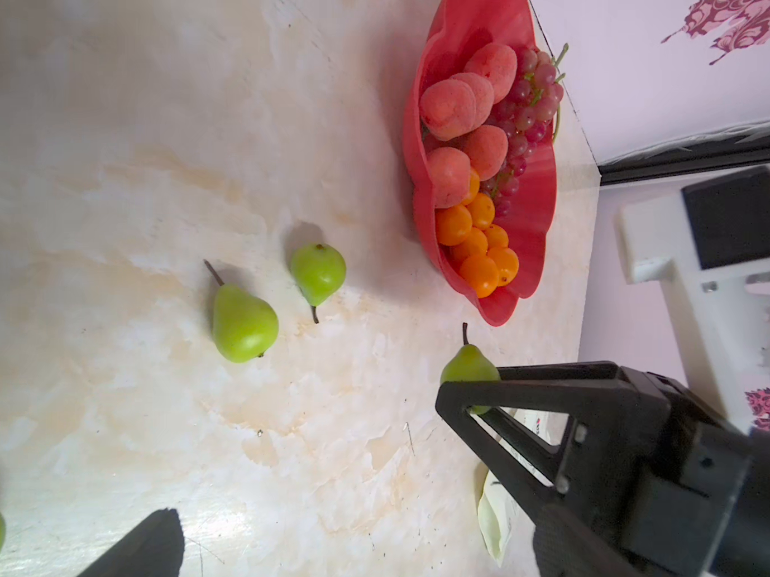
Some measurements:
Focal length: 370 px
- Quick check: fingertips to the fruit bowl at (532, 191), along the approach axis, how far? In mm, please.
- Roughly 339 mm ahead of the tips.
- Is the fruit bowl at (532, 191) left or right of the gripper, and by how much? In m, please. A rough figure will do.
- Estimate: 0.19 m to the right.
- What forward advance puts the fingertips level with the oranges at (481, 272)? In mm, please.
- Roughly 224 mm ahead of the tips.
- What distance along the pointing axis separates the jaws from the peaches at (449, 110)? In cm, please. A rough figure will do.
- 23 cm from the fingertips.
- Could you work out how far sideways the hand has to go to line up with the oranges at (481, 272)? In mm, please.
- Best guess: 106 mm to the right.
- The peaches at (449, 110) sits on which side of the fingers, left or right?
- I'd say right.
